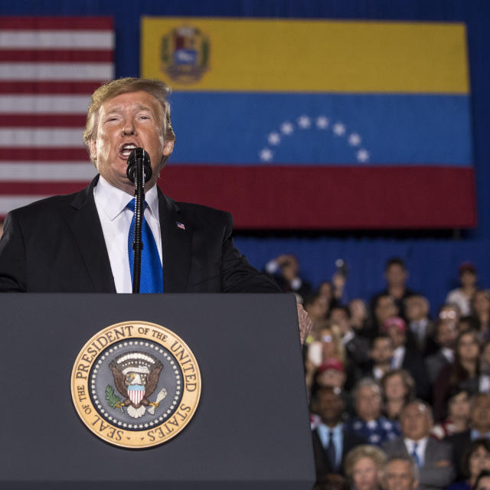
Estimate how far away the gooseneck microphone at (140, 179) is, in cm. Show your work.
Opposite edges: (139, 147), (139, 292)
Real size parallel to the image plane ≈ 26.5 cm
Apparent size = 292 - 147 = 145 px
Focal length ≈ 1890 px
Distance from the camera = focal length · real size / apparent size = 1890 · 26.5 / 145 = 345.4 cm
